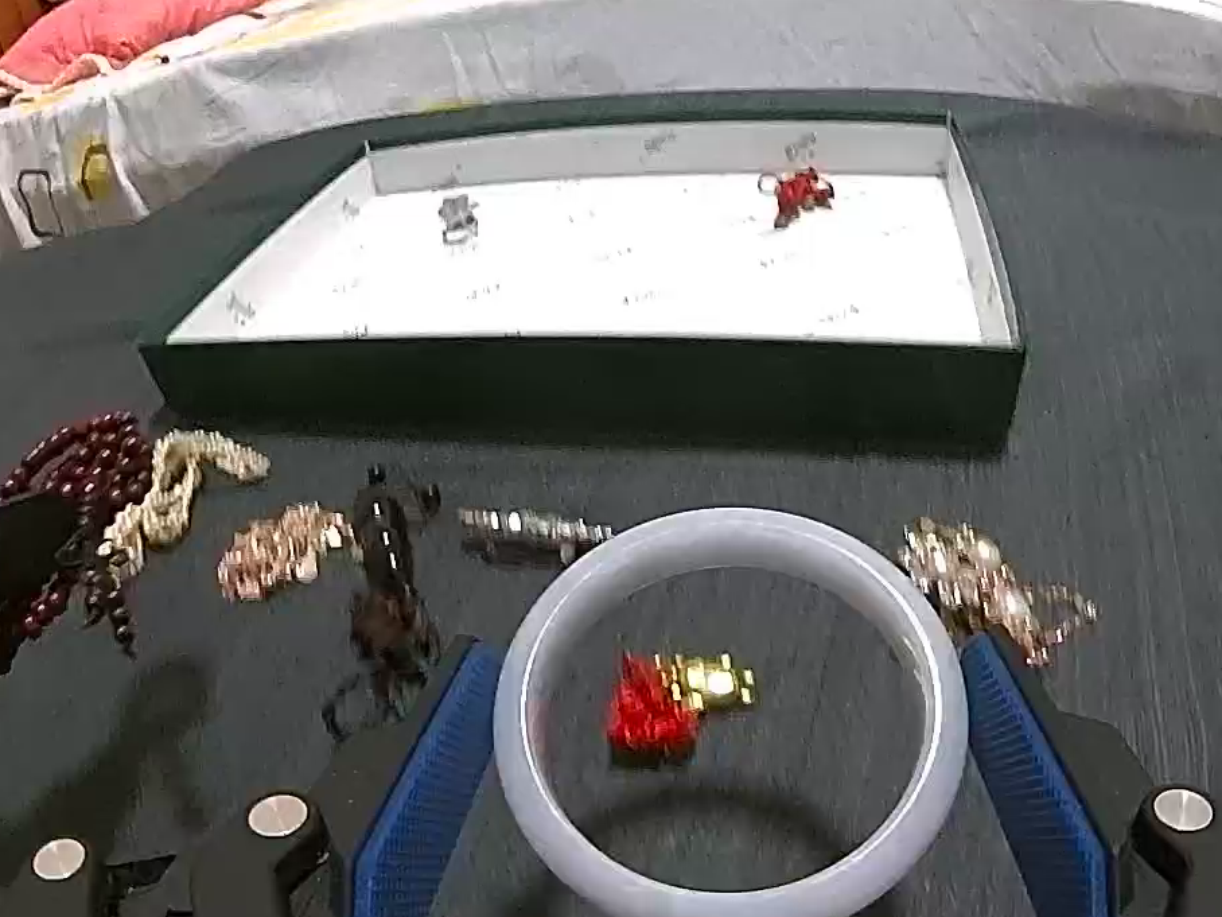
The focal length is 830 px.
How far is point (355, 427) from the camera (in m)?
0.273
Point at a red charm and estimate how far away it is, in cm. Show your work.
Pixel: (656, 730)
Edges: (610, 704), (697, 716)
Span in the image = sqrt((697 - 610)^2 + (716 - 704)^2) = 88 px
Actual span ≈ 1.9 cm
Distance from the camera = focal length * actual span / span in the image = 830 * 1.9 / 88 = 17.9 cm
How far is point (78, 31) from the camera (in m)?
0.932
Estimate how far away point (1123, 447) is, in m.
0.242
